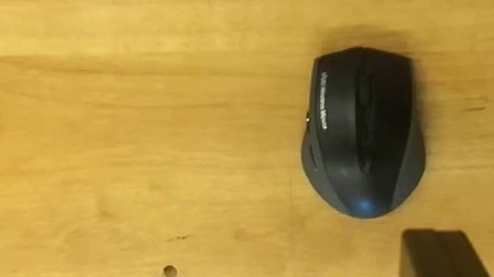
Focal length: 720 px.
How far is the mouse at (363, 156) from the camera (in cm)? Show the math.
Physical size: about 9.4 cm
Endpoints: (363, 47), (363, 218)
Apparent size = 218 - 47 = 171 px
Depth = focal length * physical size / apparent size = 720 * 9.4 / 171 = 39.6 cm
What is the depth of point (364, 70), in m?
0.379
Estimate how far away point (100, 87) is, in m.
0.414
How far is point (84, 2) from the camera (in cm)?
39.2
